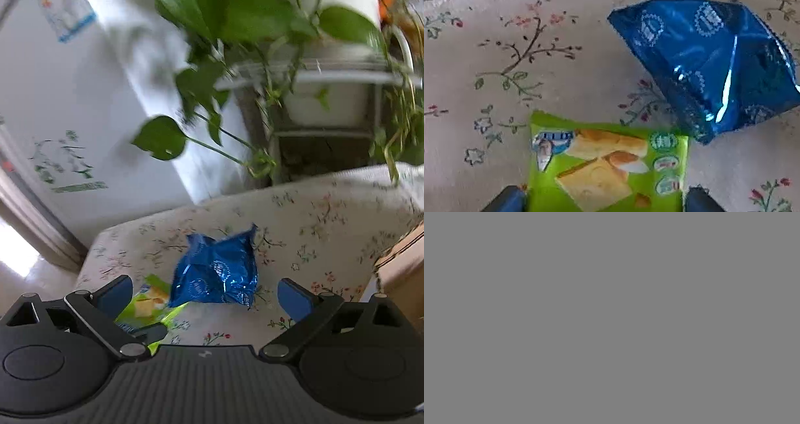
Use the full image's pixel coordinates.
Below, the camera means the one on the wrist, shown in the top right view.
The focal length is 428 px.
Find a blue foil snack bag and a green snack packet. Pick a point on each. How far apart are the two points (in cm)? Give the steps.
Blue foil snack bag: pixel (708, 69), depth: about 17.9 cm
Green snack packet: pixel (604, 201), depth: about 12.9 cm
Difference in the image plane: about 6.2 cm
Depth difference = 17.9 - 12.9 = 5.0 cm
Total distance = sqrt(difference in the image plane^2 + depth difference^2) = sqrt(6.2^2 + 5.0^2) = 8.0 cm
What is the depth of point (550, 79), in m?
0.219
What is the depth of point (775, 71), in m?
0.183
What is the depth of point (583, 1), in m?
0.266
